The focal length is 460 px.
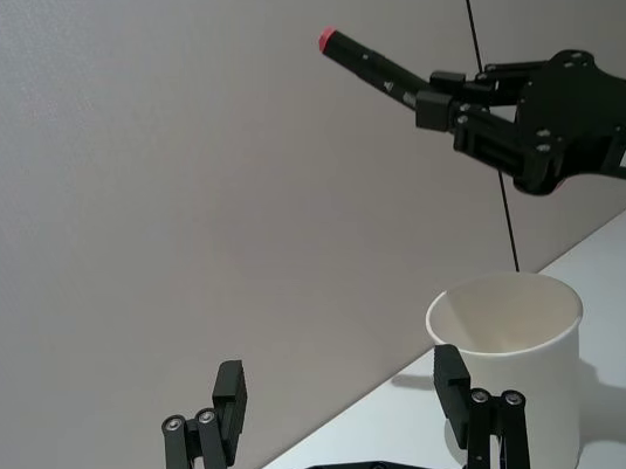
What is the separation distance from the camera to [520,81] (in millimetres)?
221

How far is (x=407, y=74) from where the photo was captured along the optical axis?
22.7 cm

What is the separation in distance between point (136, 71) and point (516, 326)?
0.957ft

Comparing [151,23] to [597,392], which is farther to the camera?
[597,392]

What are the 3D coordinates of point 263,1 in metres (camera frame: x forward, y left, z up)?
(0.315, 0.034, 0.163)

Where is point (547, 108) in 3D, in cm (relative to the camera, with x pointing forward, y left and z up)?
(19.0, -9.9, 5.3)

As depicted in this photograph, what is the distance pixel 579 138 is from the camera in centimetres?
17.9

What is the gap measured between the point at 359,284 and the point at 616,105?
0.240 m

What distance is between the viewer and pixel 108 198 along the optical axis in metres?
0.286

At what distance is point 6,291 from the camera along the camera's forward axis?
0.873 feet

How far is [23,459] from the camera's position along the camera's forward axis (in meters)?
0.281

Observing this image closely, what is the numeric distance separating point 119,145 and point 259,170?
9.4 cm

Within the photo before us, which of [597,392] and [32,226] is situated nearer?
[32,226]

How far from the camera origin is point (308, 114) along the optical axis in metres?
0.344

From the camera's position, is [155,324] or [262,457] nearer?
[155,324]

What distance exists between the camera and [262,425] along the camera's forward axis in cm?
35.6

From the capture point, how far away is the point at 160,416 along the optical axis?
318 mm

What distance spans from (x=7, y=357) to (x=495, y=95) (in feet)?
1.002

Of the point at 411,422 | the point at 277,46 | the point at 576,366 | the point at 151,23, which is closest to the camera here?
the point at 576,366

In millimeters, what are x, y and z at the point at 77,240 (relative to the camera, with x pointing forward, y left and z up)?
(281, 143, -3)

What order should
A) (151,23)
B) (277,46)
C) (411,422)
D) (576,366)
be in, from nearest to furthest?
(576,366), (151,23), (277,46), (411,422)

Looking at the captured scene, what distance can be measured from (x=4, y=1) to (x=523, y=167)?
11.09 inches
